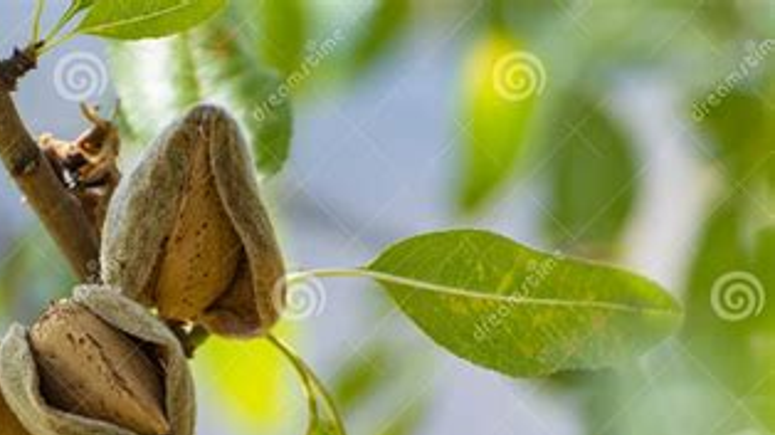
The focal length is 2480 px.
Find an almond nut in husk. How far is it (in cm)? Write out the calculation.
Pixel: (196, 231)
Edge pixels: (176, 124), (215, 332)
Apparent span = sqrt((215 - 176)^2 + (332 - 124)^2) = 212 px
Physical span ≈ 3.4 cm
Depth = focal length * physical span / apparent span = 2480 * 3.4 / 212 = 39.8 cm
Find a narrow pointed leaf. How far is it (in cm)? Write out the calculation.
Pixel: (524, 302)
Edge pixels: (368, 270), (672, 332)
Apparent span = sqrt((672 - 368)^2 + (332 - 270)^2) = 310 px
Physical span ≈ 5.3 cm
Depth = focal length * physical span / apparent span = 2480 * 5.3 / 310 = 42.4 cm
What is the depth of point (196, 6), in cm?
41.6
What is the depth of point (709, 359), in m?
0.461
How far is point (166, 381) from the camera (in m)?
0.386
